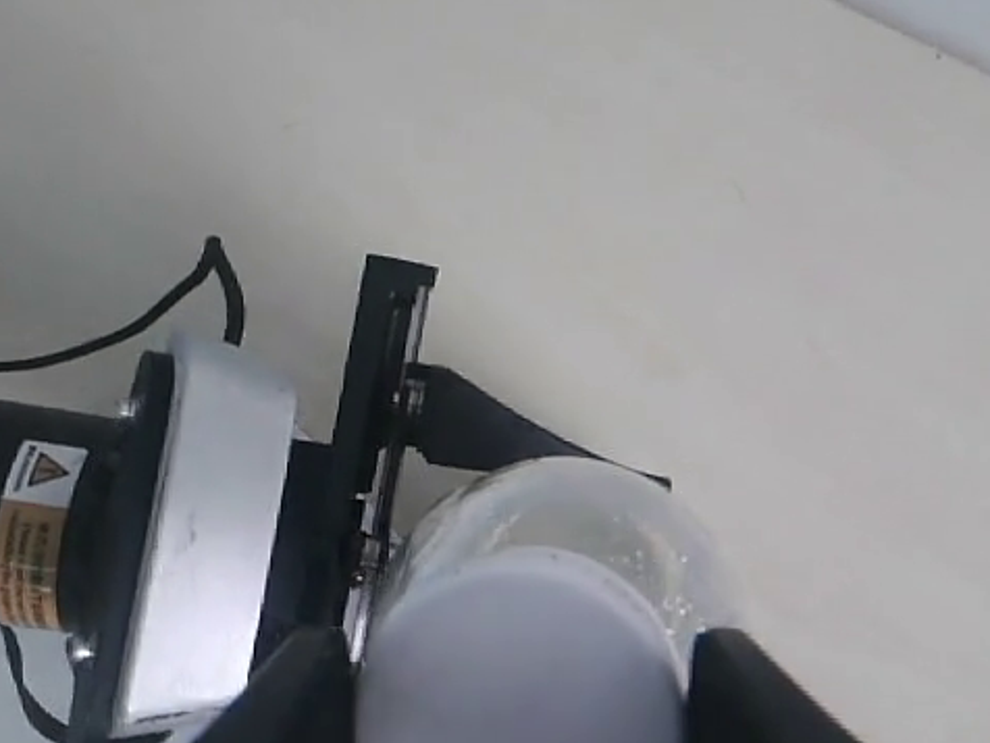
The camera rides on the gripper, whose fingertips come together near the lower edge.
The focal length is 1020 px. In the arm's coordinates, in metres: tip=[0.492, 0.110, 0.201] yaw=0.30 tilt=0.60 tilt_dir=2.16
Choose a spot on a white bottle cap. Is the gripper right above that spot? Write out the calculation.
White bottle cap: at (518, 719)
Going straight down, the gripper lands at: (631, 671)
Offset right in the image ≈ 0.003 m
Offset up in the image ≈ 0.001 m
Image right, in the arm's axes = (cos(yaw), sin(yaw)) = (cos(0.30), sin(0.30)) = (0.955, 0.296)
Image up, in the arm's axes = (-sin(yaw), cos(yaw)) = (-0.296, 0.955)
Move = offset right × image right + offset up × image up = 0.003 × (0.955, 0.296) + 0.001 × (-0.296, 0.955) = (0.003, 0.002) m
New position = tip + move = (0.492, 0.110) + (0.003, 0.002) = (0.495, 0.112) m
Distance to move = √(0.003² + 0.002²) = 0.004 m
Lined up (within 0.02 m)? 0.004 < 0.02, so yes
